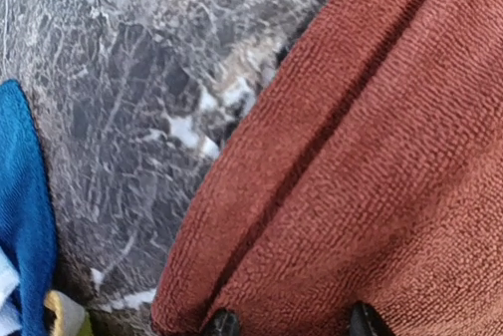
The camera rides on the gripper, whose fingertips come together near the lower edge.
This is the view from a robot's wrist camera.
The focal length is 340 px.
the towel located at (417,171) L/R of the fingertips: Right.
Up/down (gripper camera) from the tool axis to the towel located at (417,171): Up.
